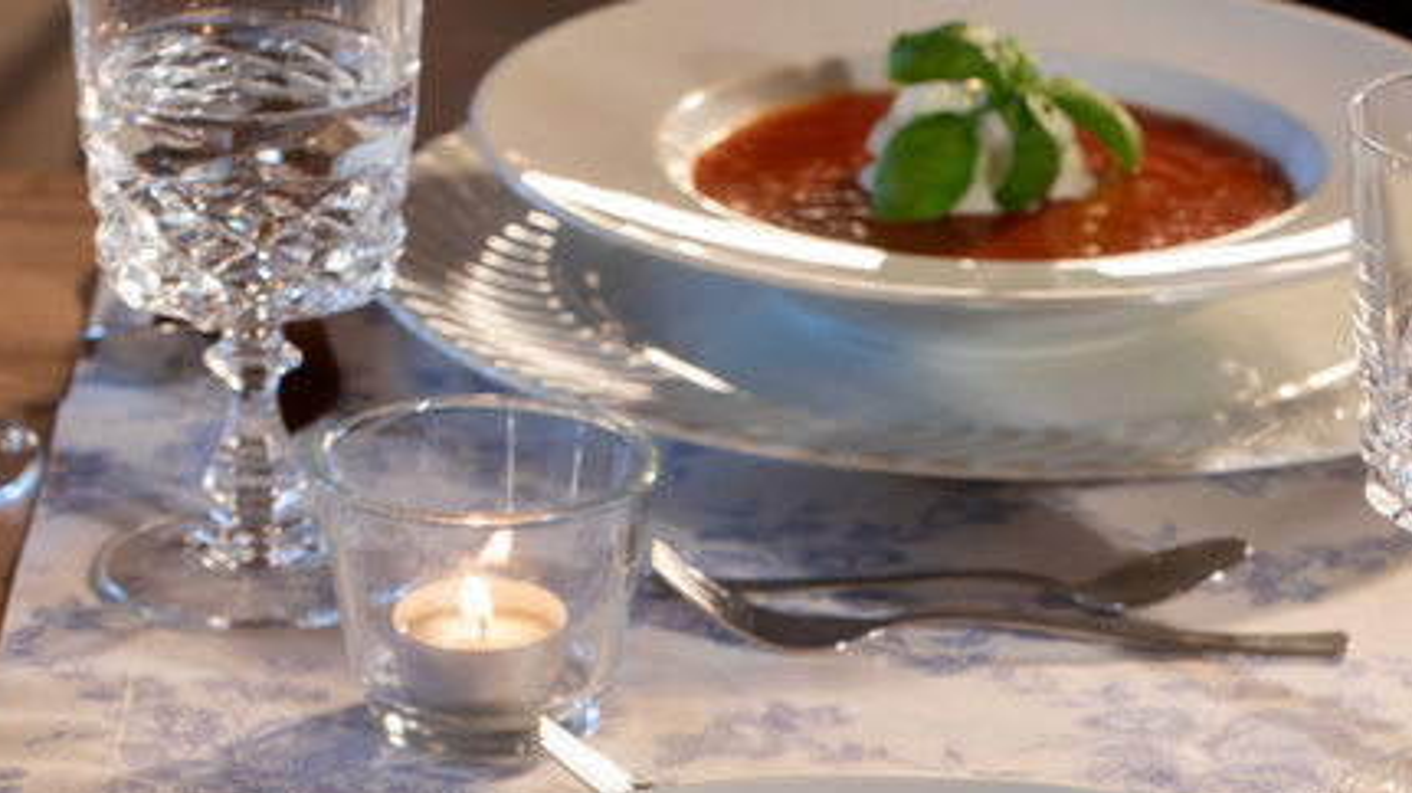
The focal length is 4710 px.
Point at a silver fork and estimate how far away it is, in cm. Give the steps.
Pixel: (1020, 620)
Endpoints: (653, 568), (1348, 647)
Size in pixels = √((1348 - 653)² + (647 - 568)²) = 699 px
Actual size ≈ 16.2 cm
Depth = focal length × actual size / size in pixels = 4710 × 16.2 / 699 = 109.2 cm
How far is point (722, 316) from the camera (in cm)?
122.2
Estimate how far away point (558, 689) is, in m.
1.039
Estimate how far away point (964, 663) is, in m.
1.083
